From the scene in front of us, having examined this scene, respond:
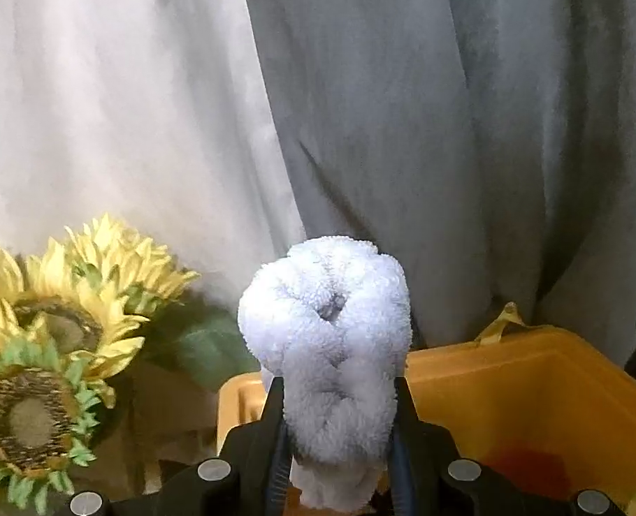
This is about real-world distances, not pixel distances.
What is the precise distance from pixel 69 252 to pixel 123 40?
14.5cm

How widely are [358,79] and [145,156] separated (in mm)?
154

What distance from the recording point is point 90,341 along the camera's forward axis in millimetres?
201

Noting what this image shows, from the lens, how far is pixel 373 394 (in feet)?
0.319

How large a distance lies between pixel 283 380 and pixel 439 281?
0.238m

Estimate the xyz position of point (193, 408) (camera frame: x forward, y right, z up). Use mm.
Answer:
(370, -117, -138)

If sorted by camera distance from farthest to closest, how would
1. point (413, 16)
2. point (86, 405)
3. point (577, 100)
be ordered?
point (577, 100) → point (413, 16) → point (86, 405)

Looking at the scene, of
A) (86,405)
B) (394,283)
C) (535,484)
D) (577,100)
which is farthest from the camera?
(577,100)

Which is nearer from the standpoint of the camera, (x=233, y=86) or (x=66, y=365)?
(x=66, y=365)

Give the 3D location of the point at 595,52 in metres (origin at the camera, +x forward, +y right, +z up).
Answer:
(0.260, 0.216, 0.167)

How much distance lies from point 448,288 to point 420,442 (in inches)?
9.96

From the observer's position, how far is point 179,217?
0.968 feet

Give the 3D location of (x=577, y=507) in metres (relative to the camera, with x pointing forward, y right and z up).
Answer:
(0.057, 0.046, -0.044)

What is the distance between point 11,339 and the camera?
0.501 ft

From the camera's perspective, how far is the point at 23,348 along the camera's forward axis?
0.152 meters

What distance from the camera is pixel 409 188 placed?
0.289 metres

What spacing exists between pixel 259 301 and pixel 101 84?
246 millimetres

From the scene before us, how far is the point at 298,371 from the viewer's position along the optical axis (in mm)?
104

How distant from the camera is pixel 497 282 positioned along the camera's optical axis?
0.338m

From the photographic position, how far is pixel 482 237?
12.14 inches

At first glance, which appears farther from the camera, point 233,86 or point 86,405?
point 233,86

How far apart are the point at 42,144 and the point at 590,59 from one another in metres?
0.438

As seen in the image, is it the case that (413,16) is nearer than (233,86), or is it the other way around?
(413,16)
